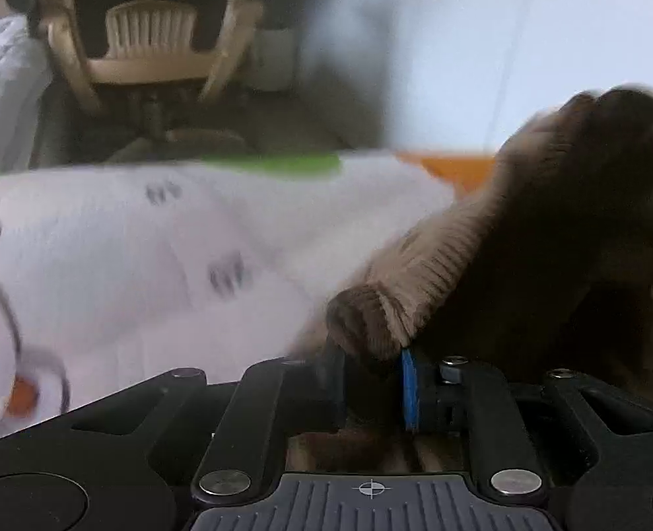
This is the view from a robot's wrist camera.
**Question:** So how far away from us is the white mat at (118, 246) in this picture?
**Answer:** It's about 34.1 centimetres away.

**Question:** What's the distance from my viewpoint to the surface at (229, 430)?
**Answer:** I'd estimate 7.6 centimetres.

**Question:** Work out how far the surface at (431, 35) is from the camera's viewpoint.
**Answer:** I'd say 113.6 centimetres.

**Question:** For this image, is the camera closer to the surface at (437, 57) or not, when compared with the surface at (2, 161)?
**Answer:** No

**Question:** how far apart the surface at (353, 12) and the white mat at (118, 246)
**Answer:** Straight line: 135.2 centimetres.

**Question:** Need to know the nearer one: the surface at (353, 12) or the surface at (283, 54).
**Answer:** I'd say the surface at (353, 12).

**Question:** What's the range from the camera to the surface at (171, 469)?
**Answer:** The surface at (171, 469) sits about 7.2 centimetres away.

